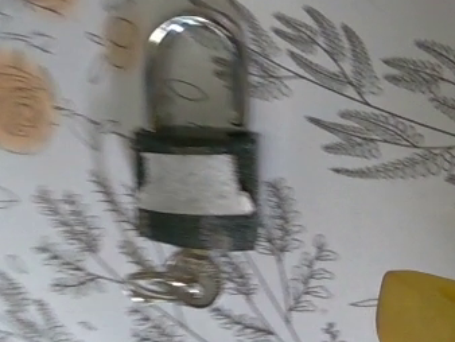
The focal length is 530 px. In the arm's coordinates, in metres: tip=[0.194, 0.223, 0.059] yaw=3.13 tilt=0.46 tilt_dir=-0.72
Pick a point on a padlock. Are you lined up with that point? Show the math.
Padlock: at (198, 181)
Spot straight below the gripper: (227, 228)
Offset right in the image ≈ -0.007 m
Offset up in the image ≈ 0.011 m
Image right, in the arm's axes = (cos(yaw), sin(yaw)) = (cos(3.13), sin(3.13)) = (-1.000, 0.012)
Image up, in the arm's axes = (-sin(yaw), cos(yaw)) = (-0.012, -1.000)
Move = offset right × image right + offset up × image up = -0.007 × (-1.000, 0.012) + 0.011 × (-0.012, -1.000) = (0.007, -0.011) m
New position = tip + move = (0.194, 0.223) + (0.007, -0.011) = (0.201, 0.212) m
Length of the move = √(0.007² + (-0.011)²) = 0.013 m
Lined up (within 0.02 m)? 0.013 < 0.02, so yes
